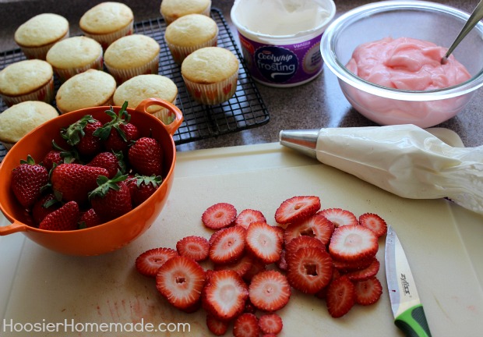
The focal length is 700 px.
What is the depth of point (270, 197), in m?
0.725
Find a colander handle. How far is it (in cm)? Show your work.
Location: (168, 107)
Opposite edges: (143, 100), (181, 123)
Apparent span = √((181 − 143)² + (123 − 100)²) = 44 px
Real span ≈ 4.4 cm
Distance from the camera = focal length × real span / apparent span = 700 × 4.4 / 44 = 70.0 cm
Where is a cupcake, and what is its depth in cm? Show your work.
Location: (147, 91)
Opposite edges: (116, 89), (175, 97)
Apparent span = √((175 − 116)² + (97 − 89)²) = 60 px
Real span ≈ 6.8 cm
Distance from the camera = focal length × real span / apparent span = 700 × 6.8 / 60 = 79.3 cm
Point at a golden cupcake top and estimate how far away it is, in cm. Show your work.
Location: (209, 65)
Opposite edges: (181, 69), (237, 61)
Apparent span = √((237 − 181)² + (69 − 61)²) = 57 px
Real span ≈ 6.7 cm
Distance from the camera = focal length × real span / apparent span = 700 × 6.7 / 57 = 82.3 cm
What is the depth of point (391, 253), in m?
0.660
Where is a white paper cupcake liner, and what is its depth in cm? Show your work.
Location: (213, 90)
Opposite edges: (189, 93), (236, 87)
Apparent span = √((236 − 189)² + (93 − 87)²) = 47 px
Real span ≈ 5.5 cm
Distance from the camera = focal length × real span / apparent span = 700 × 5.5 / 47 = 81.9 cm
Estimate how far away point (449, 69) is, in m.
0.770
